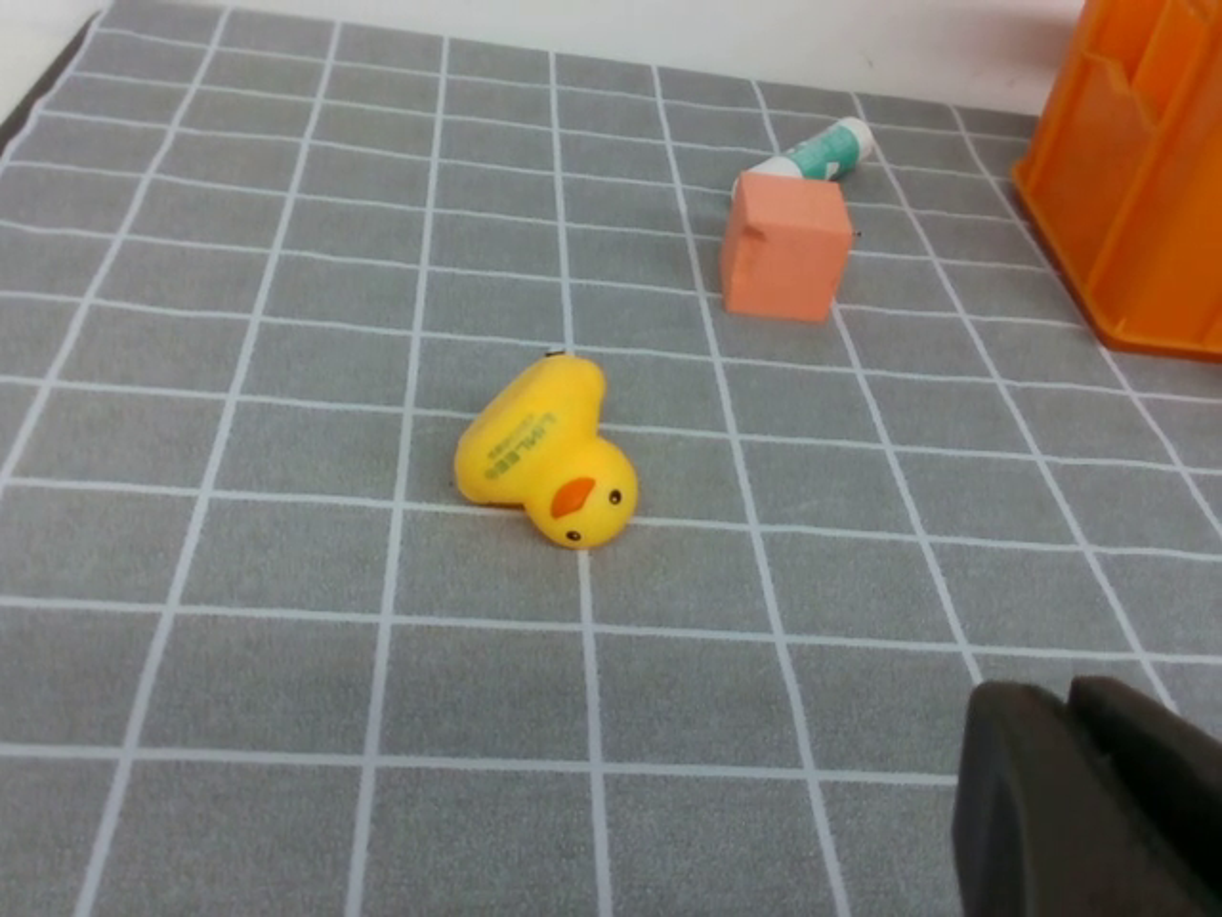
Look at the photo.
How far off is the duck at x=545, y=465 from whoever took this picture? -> 29.6 cm from the camera.
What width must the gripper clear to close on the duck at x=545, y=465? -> I'd put it at 4.6 cm.
